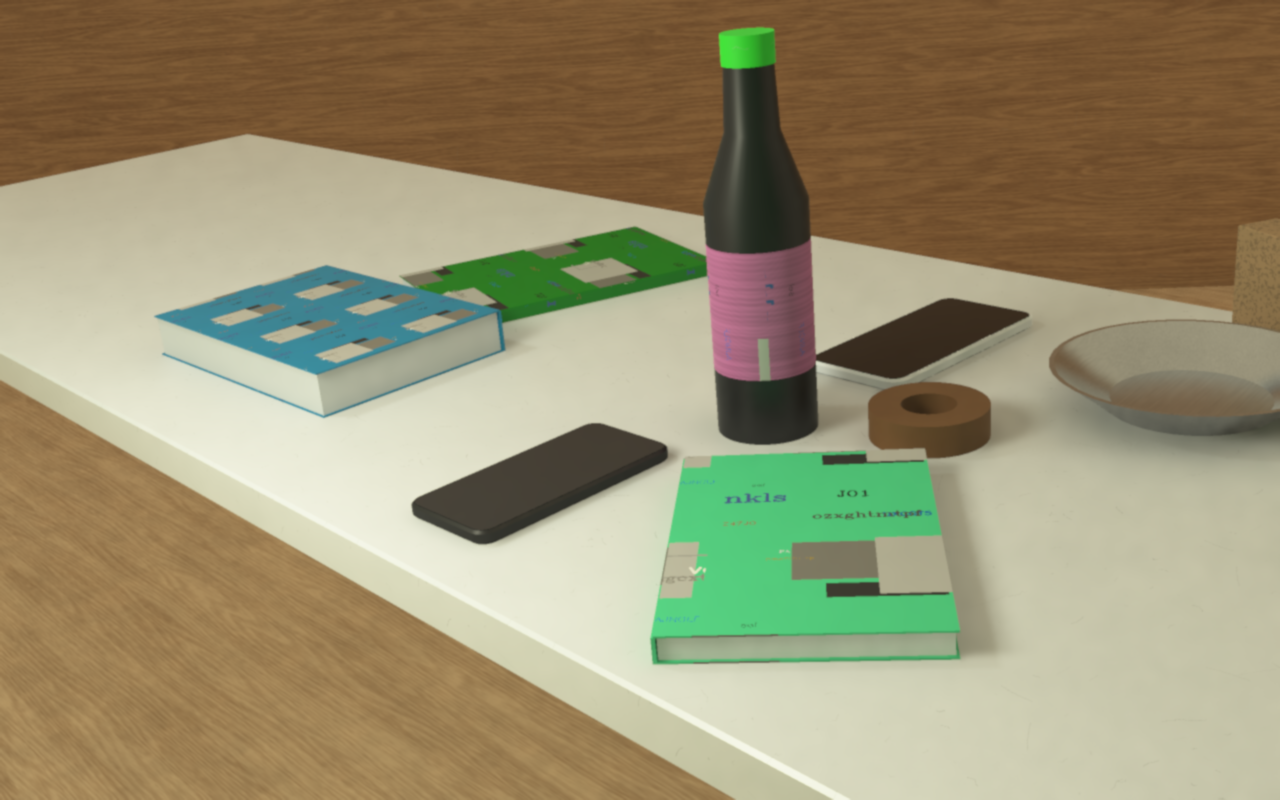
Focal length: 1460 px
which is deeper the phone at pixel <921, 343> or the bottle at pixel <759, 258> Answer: Out of the phone at pixel <921, 343> and the bottle at pixel <759, 258>, the one further from the camera is the phone.
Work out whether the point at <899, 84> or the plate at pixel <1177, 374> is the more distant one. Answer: Between the point at <899, 84> and the plate at pixel <1177, 374>, the greater distance from the camera belongs to the point at <899, 84>.
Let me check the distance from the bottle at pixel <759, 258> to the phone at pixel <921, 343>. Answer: From the bottle at pixel <759, 258> to the phone at pixel <921, 343> it is 200 mm.
